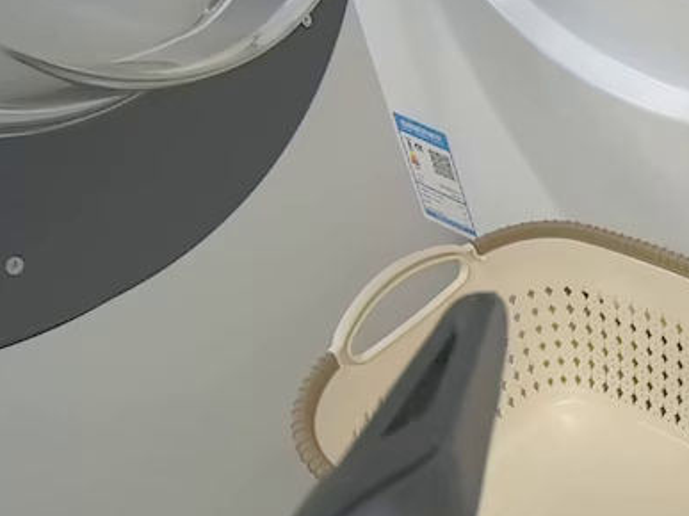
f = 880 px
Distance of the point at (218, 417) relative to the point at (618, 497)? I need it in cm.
30.6

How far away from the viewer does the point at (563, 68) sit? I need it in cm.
51.6

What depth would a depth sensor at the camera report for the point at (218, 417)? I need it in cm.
71.5

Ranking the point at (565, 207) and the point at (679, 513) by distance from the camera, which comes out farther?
point at (565, 207)

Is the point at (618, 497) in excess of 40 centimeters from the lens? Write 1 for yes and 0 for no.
1

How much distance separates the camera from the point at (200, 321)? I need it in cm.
81.0

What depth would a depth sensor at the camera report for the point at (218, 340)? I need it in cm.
78.4

